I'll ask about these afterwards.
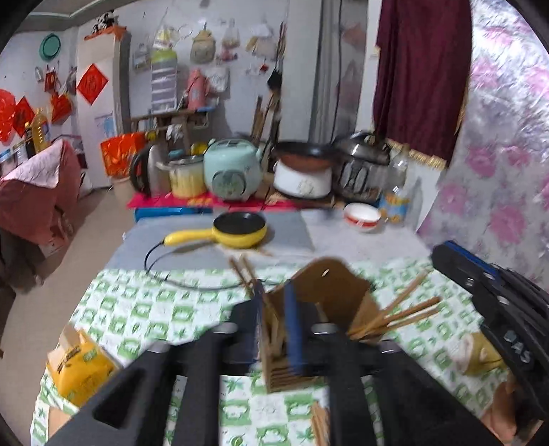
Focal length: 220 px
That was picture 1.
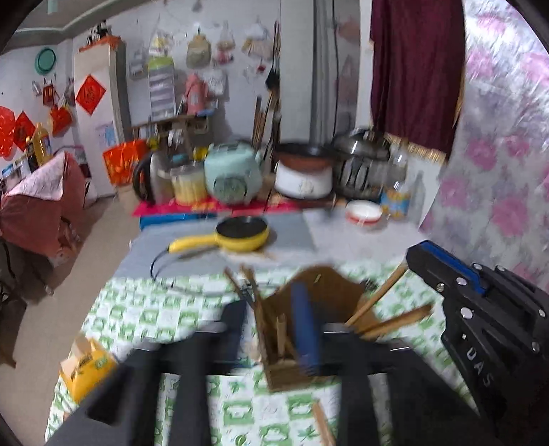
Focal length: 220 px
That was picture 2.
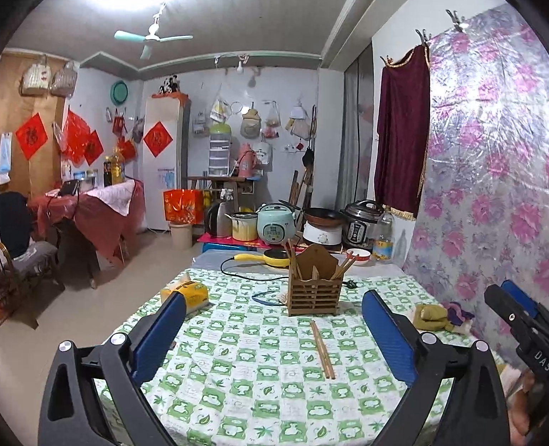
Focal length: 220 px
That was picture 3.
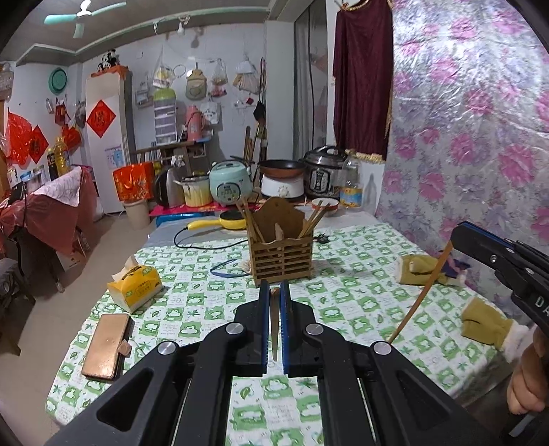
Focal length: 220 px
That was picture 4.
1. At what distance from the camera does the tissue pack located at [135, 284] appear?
~0.404m
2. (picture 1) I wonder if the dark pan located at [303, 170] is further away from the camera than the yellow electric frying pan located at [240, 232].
Yes
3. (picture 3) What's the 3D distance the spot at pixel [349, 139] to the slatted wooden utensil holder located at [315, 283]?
~2.348m
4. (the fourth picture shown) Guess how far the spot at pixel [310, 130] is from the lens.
~2.430m
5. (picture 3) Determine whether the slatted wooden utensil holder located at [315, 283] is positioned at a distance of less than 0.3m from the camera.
No
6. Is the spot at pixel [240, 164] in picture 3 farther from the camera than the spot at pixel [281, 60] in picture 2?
Yes
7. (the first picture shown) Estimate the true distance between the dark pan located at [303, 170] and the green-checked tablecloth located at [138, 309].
~0.648m
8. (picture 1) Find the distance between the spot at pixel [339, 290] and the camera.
~0.239m
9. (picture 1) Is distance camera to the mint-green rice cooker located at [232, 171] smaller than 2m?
Yes
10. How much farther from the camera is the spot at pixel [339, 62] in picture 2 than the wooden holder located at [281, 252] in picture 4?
1.231m
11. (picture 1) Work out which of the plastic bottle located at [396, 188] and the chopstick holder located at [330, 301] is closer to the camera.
The chopstick holder
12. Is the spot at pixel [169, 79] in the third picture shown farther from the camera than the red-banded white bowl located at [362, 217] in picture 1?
Yes
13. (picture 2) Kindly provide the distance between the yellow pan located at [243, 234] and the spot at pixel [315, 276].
~0.383m
